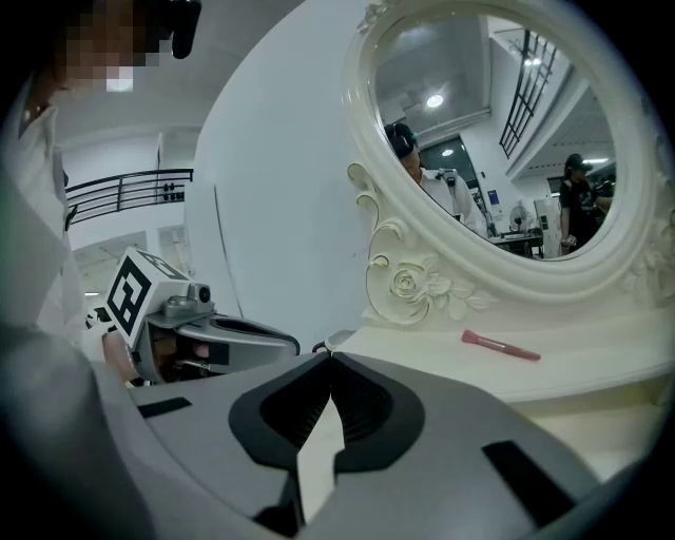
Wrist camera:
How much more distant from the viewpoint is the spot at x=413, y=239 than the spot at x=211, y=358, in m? The front-to-back separation from the spot at x=211, y=358 back to the spot at x=413, y=239 is 0.142 m.
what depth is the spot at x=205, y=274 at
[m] The distance between the camera and the spot at x=205, y=274 comes out to 0.985 m.
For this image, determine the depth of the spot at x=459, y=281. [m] The distance from the camera to the spot at x=459, y=281 is 0.204 m.
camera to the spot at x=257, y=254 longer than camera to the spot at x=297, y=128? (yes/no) yes
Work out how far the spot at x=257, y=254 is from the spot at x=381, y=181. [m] The direct distance between the spot at x=257, y=254 and the spot at x=381, y=181 works out to 0.639 m.
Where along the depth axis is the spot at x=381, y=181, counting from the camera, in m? The spot at x=381, y=181 lies at roughly 0.232 m from the camera.
